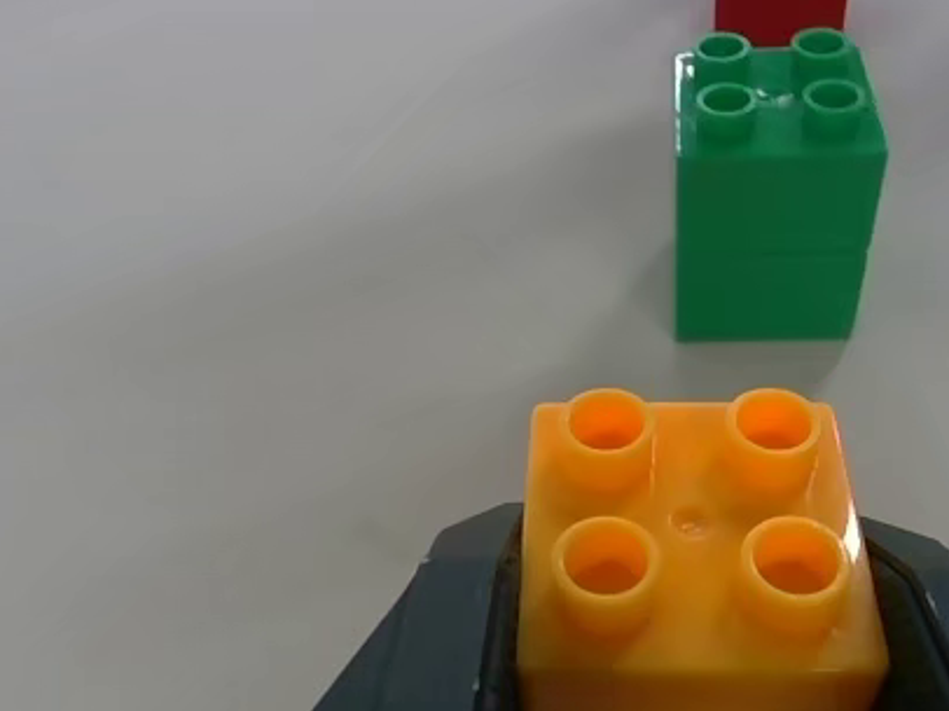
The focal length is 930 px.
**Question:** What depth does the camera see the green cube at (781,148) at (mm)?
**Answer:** 145 millimetres.

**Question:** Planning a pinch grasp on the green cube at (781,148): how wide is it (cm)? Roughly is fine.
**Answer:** 3 centimetres.

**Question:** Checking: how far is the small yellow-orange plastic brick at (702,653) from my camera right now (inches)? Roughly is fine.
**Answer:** 3 inches.

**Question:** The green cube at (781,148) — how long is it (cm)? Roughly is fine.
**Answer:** 5 centimetres.

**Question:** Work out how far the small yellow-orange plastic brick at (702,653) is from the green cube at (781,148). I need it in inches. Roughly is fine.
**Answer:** 4 inches.

